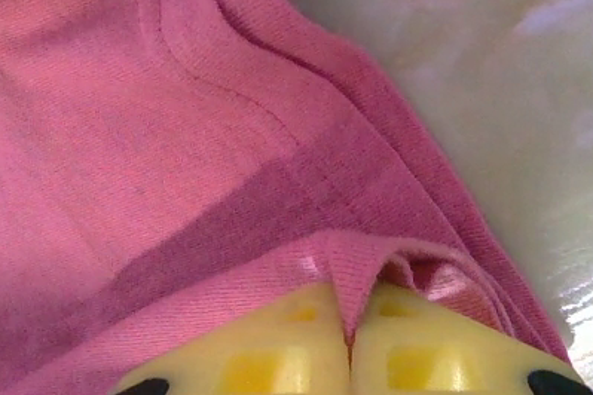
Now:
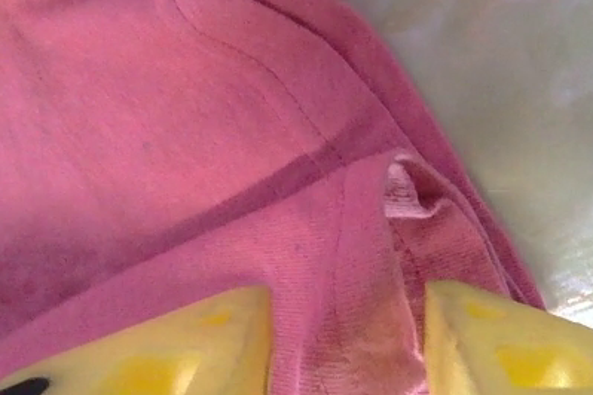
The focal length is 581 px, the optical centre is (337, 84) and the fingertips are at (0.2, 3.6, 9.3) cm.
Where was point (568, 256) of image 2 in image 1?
out of view
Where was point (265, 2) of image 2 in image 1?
[263, 44]
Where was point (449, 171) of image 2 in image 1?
[464, 217]
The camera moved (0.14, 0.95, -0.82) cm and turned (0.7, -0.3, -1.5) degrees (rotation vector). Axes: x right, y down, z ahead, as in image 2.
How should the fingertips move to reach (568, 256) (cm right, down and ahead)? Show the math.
In image 1: out of view, so can't triangulate
Depth by eye: about 11.5 cm
Right of the camera = (x - centre x) * depth / focal length = (568 - 337) * 11.5 / 581 = 4.6 cm
Down from the camera = (y - centre y) * depth / focal length = (256 - 84) * 11.5 / 581 = 3.4 cm
Offset = (right, down, depth) - fingertips = (4.6, 3.4, 11.5) - (0.2, 3.6, 9.3) = (4.4, -0.2, 2.2) cm
Would closing now pinch that exact spot? no
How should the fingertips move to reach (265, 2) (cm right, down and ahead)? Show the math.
In image 1: (263, 44)
Lens distortion: small
Corrected for the turn = (263, 44) rotated by (-0.7, 0.3, 1.5) degrees = (267, 49)
Disparity in y = 49 - 2 = 47 px
Pixels from centre = 49 - 84 = -35 px
Depth = (focal length * move down - pixels from centre * move ahead) / disparity = (581 * 0.95 - (-35) * (-0.82)) / 47 = (551.95 - 28.7) / 47 = 523.25 / 47 = 11.1 cm
Right of the camera = (x - centre x) * depth / focal length = (265 - 337) * 11.1 / 581 = -1.4 cm
Down from the camera = (y - centre y) * depth / focal length = (2 - 84) * 11.1 / 581 = -1.6 cm
Offset = (right, down, depth) - fingertips = (-1.4, -1.6, 11.1) - (0.2, 3.6, 9.3) = (-1.6, -5.2, 1.8) cm
Would closing now pinch that exact spot? no
